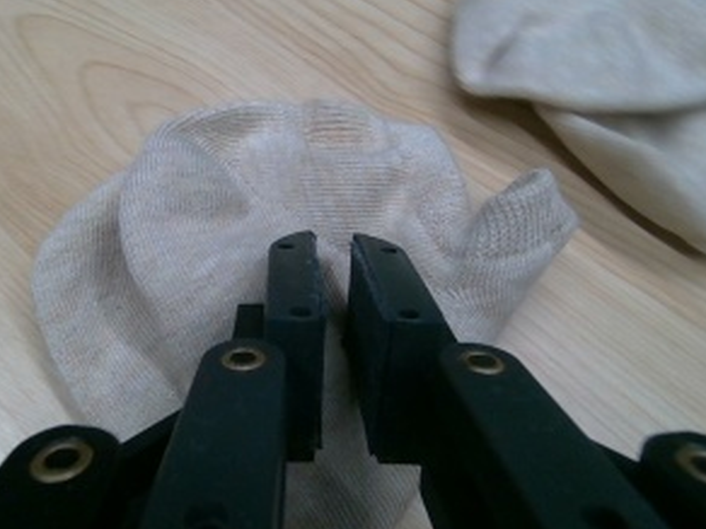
**How far does the spot at pixel x=484, y=281 lie from the point of view of this shot? [meters] Just the number.**
0.103

**Guess how far the spot at pixel x=356, y=153 is from the lens. [meters] Just the number.**
0.114

**What's the length of the vector from the spot at pixel x=467, y=51 to the spot at pixel x=508, y=324? [meters] Just the number.**
0.077

**Quick one: depth of the spot at pixel x=467, y=51? [meters] Just the number.**
0.144

**which is deeper the spot at pixel x=670, y=259 or the spot at pixel x=508, y=324**
spot at pixel x=670, y=259

**i need the depth for the spot at pixel x=51, y=283
[meters] Just the number.**
0.105

**Work out how far the spot at pixel x=218, y=201 is from the camera's viewpoint. [meters] Just the number.**
0.100

**Give the 3D distance separating the spot at pixel x=51, y=283 and the spot at pixel x=670, y=259. [meters] Just the number.**
0.145

